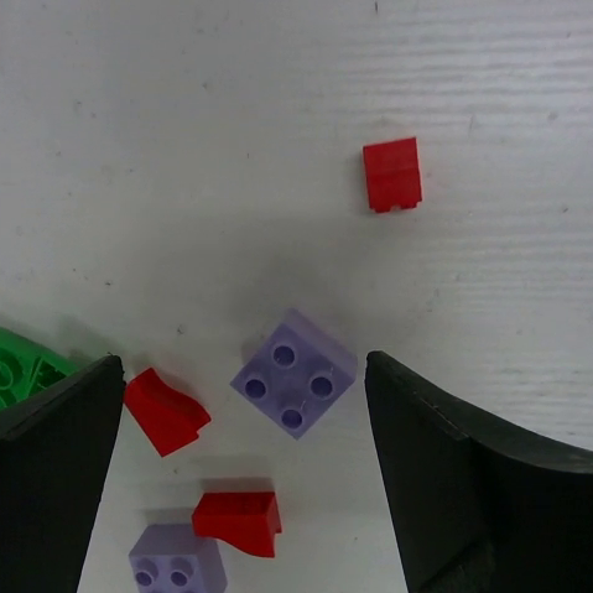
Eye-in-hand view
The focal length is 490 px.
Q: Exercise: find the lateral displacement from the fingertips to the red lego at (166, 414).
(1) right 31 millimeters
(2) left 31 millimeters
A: 2
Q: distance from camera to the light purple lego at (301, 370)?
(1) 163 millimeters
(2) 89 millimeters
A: 1
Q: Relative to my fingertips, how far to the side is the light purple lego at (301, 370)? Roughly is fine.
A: right 19 millimeters
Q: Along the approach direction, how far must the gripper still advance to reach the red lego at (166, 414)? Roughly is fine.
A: 6 millimeters
